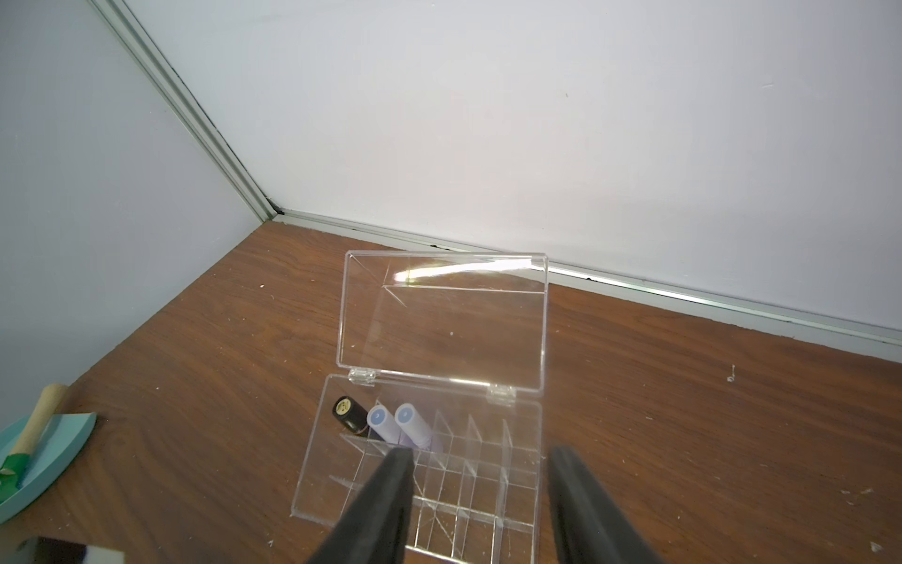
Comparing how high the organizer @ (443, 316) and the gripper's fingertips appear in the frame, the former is higher.
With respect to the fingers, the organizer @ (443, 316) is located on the left.
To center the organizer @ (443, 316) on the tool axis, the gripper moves 0.032 m left and 0.140 m down.
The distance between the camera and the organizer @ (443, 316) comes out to 0.424 m.
